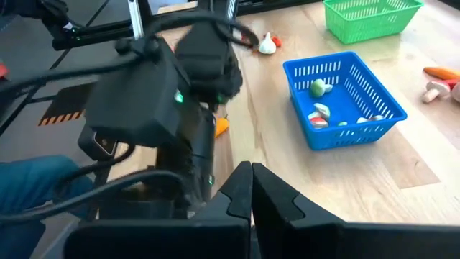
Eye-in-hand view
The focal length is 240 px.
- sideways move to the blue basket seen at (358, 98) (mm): 181 right
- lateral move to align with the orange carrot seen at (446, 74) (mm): 331 right
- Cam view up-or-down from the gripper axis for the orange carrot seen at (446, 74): up
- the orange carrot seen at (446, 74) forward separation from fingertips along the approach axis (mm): 282
